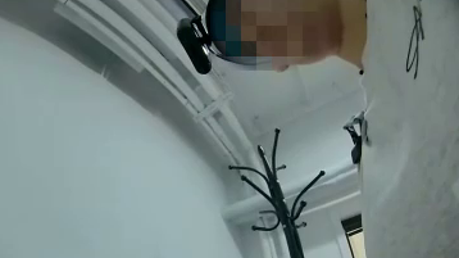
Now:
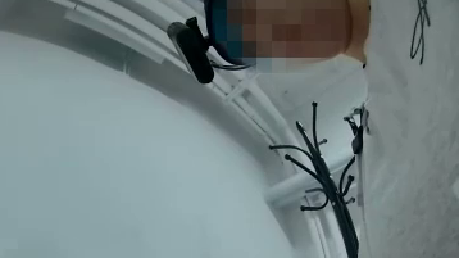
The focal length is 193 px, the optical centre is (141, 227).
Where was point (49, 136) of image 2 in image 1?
[12, 128]
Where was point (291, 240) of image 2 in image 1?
[244, 257]
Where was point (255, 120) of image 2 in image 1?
[222, 140]
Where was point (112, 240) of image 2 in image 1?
[62, 242]
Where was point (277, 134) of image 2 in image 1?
[241, 155]
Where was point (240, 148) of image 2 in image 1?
[204, 165]
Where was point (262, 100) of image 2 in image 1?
[231, 122]
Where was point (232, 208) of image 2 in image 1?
[189, 222]
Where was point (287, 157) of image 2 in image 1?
[244, 178]
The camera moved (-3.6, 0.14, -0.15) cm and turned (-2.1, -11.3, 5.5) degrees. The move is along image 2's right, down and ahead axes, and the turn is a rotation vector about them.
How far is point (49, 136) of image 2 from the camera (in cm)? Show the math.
Match in image 1: (12, 128)
Lens distortion: too large to triangulate
Estimated depth ≈ 78.5 cm
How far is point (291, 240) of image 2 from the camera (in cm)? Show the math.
Match in image 1: (244, 257)
Lens distortion: too large to triangulate
Estimated depth ≈ 184.5 cm
